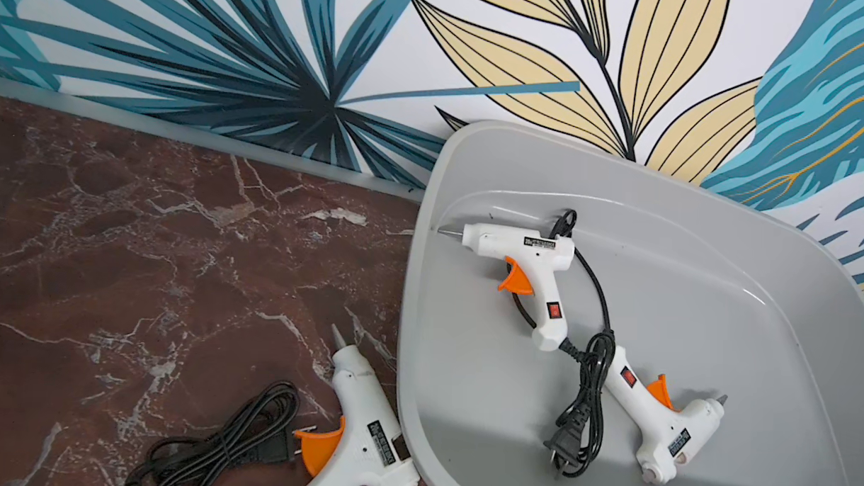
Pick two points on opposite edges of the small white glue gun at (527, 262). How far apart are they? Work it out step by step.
Physical size ~ 7.3 cm
Edges: (497, 288), (558, 236)
Apparent size = sqrt((558 - 497)**2 + (288 - 236)**2) = 80 px
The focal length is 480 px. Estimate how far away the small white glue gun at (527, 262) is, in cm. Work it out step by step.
Depth = focal length * physical size / apparent size = 480 * 7.3 / 80 = 43.8 cm
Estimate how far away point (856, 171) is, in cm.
49.8
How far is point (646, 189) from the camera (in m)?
0.48
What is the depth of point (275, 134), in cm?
46.0
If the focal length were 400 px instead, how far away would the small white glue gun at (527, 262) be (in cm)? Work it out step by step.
Depth = focal length * physical size / apparent size = 400 * 7.3 / 80 = 36.5 cm
